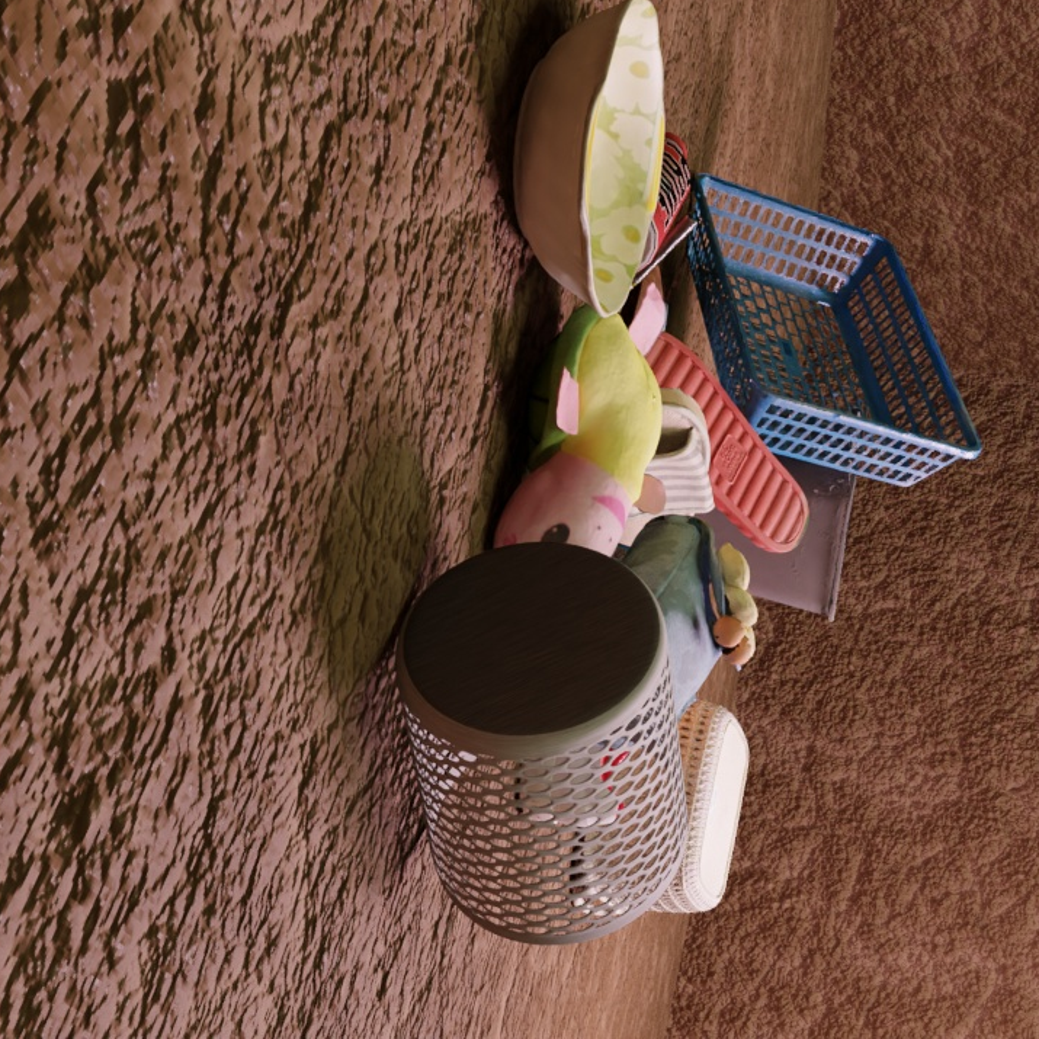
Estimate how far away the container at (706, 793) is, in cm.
143.3
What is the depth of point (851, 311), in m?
1.320
